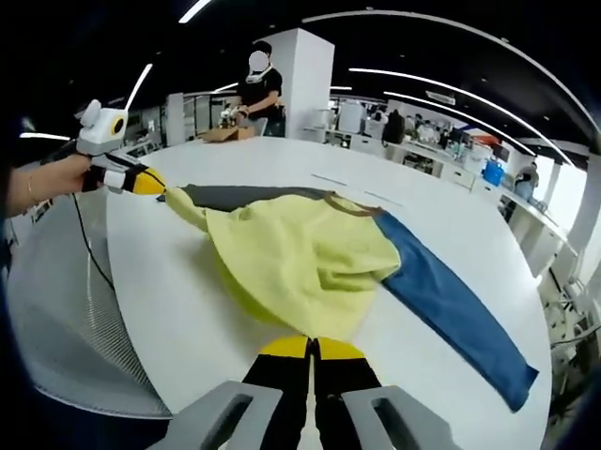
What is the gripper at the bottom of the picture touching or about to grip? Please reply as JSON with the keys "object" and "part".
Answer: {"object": "long-sleeved top", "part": "edge of the body"}
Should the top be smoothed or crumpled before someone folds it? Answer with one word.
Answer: Smoothed
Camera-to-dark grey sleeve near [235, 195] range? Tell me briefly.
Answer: Roughly 433 mm.
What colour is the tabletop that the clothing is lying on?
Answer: White
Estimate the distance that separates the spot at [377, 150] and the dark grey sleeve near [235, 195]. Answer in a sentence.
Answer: The distance is about 2159 mm.
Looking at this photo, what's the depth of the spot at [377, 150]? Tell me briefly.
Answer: About 2077 mm from the camera.
